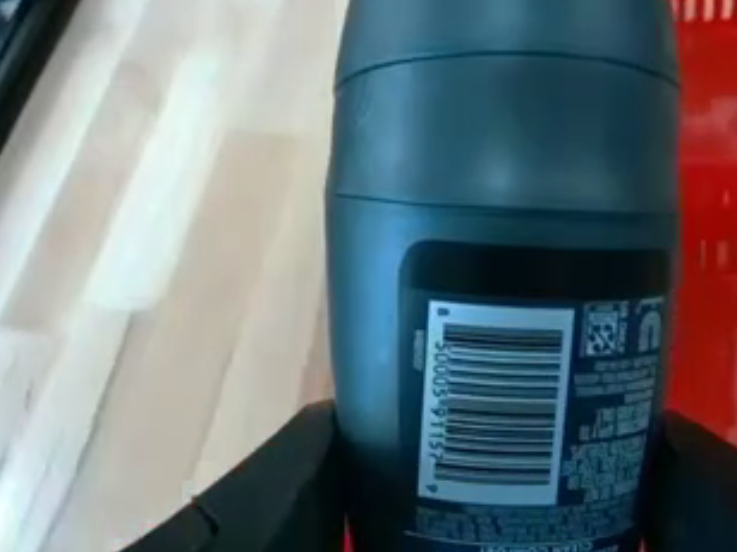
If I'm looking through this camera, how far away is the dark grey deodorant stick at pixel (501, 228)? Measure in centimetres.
8.0 cm

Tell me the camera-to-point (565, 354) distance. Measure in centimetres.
8.1 cm

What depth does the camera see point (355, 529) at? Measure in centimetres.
9.6 cm

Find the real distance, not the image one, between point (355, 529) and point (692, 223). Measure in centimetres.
18.9 cm

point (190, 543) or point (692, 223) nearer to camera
point (190, 543)

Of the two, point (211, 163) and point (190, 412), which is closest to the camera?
point (190, 412)

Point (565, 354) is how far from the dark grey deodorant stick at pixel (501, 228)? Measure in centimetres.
1.5 cm

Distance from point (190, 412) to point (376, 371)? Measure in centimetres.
23.9 cm

